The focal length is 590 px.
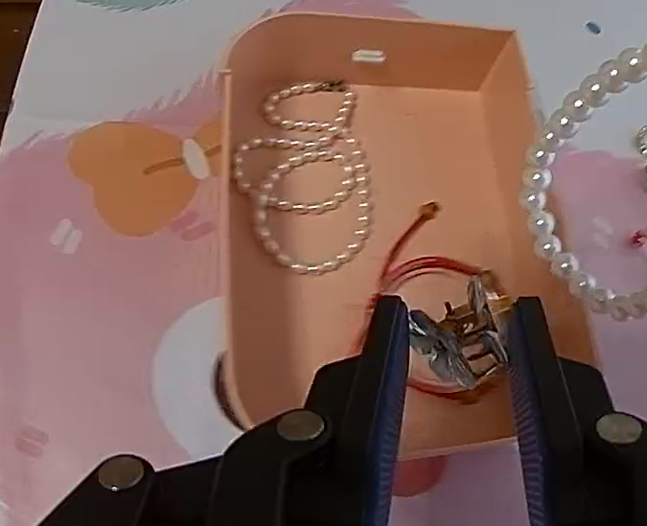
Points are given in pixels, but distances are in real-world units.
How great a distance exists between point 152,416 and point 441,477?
0.369ft

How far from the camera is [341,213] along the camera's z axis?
0.254 m

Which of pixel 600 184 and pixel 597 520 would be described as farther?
pixel 600 184

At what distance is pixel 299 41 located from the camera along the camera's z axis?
9.70 inches

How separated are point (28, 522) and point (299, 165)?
0.628 feet

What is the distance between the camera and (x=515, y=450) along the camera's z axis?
226mm

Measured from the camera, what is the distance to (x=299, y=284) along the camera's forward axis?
240mm

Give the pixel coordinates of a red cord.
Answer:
(414, 271)

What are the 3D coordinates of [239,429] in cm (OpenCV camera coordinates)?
(-3.4, 6.3, 21.8)

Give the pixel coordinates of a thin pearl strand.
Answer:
(309, 171)

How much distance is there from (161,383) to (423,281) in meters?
0.116

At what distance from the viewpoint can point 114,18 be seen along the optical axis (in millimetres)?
279

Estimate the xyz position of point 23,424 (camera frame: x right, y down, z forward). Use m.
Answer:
(-0.120, 0.067, 0.206)

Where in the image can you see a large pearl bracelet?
[548,190]

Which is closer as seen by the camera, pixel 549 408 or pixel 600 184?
pixel 549 408

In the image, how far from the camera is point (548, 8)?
1.070 ft

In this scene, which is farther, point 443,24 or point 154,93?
point 154,93

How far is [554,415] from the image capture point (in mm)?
82

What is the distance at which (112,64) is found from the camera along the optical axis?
10.57 inches

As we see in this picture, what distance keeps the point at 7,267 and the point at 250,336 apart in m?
0.114
